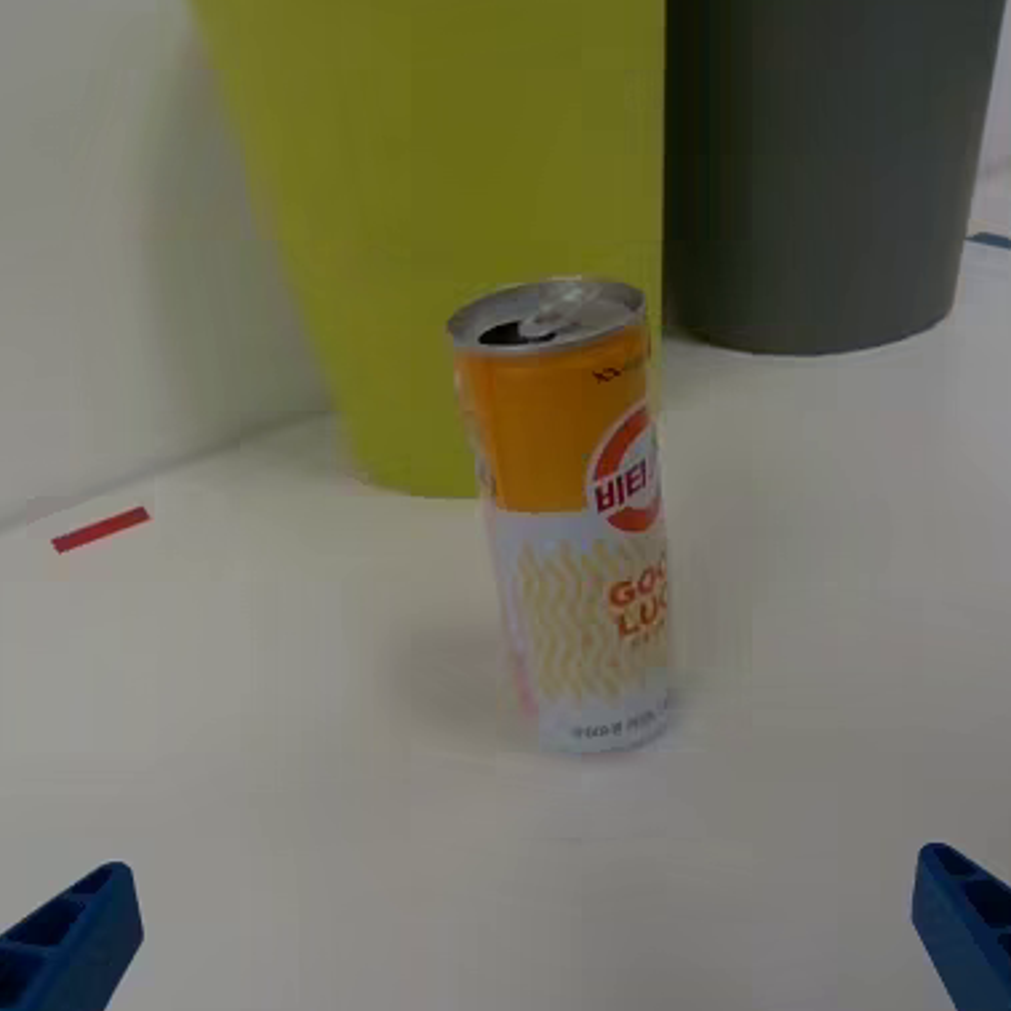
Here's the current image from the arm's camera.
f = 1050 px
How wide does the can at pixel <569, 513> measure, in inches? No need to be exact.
2 inches

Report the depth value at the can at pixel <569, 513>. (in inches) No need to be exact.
11 inches

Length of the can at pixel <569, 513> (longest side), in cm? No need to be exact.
14 centimetres

